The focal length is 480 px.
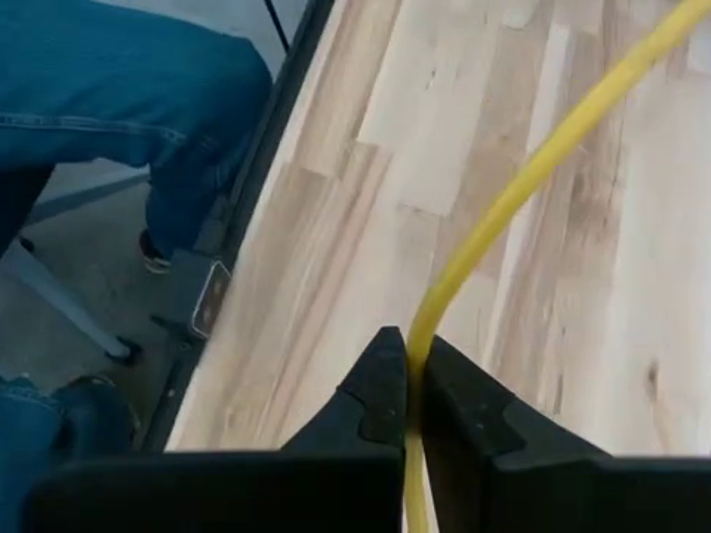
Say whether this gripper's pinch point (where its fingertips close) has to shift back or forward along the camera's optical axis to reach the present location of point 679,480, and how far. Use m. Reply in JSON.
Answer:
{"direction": "back", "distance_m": 0.074}

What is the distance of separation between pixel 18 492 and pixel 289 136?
35.2 cm

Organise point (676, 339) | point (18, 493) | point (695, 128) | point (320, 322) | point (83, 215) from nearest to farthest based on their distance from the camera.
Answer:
1. point (320, 322)
2. point (676, 339)
3. point (18, 493)
4. point (695, 128)
5. point (83, 215)

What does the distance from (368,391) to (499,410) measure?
2.0cm

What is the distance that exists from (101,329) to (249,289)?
745 mm

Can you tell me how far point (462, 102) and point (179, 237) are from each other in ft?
1.882

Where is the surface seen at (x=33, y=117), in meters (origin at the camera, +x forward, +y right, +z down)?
(0.503, -0.335, -0.155)

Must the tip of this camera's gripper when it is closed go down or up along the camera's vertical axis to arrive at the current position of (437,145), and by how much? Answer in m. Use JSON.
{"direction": "up", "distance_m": 0.114}

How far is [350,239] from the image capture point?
0.349 meters

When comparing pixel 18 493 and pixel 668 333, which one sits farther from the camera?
pixel 18 493

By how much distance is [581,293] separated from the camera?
357 mm

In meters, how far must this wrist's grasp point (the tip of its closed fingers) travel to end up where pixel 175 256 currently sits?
0.208

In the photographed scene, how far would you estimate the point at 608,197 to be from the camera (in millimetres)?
381

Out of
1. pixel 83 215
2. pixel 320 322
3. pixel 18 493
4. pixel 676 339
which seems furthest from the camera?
pixel 83 215

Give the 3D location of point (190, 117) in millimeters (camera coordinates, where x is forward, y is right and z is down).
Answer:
(504, -172, -155)

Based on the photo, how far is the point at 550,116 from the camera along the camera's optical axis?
39.6 centimetres

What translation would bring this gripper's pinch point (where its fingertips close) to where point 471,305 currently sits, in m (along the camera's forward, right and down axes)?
(0.237, 0.071, 0.009)

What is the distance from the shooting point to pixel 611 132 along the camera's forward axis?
398mm

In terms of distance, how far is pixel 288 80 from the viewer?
37.9 centimetres

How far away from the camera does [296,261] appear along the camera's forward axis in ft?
1.117

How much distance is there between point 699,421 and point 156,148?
1.835ft

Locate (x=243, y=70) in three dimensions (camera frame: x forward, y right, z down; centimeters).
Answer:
(50.9, -11.8, -20.7)

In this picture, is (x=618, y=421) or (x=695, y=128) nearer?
(x=618, y=421)

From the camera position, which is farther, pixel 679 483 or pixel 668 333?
pixel 668 333

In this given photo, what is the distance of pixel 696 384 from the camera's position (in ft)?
1.142

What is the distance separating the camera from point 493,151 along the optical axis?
0.381m

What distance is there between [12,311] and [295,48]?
0.975 metres
